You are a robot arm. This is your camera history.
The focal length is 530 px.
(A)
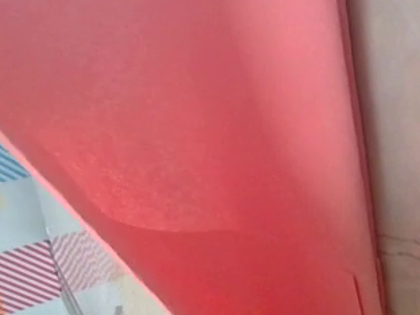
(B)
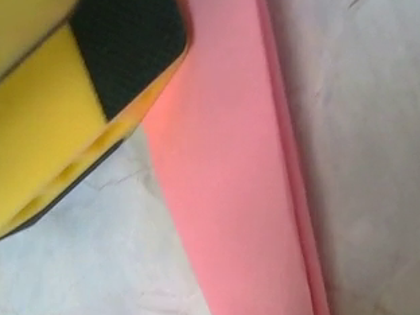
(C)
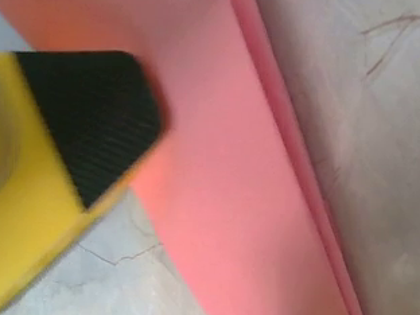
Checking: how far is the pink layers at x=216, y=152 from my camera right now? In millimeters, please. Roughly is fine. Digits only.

89

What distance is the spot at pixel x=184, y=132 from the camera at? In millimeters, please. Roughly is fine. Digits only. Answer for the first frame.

71

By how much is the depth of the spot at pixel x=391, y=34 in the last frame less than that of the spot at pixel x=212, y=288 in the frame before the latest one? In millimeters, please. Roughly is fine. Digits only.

46

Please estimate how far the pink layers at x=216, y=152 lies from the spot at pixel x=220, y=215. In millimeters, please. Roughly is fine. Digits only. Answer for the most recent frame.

11

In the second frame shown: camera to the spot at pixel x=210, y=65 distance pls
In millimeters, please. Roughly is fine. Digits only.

99

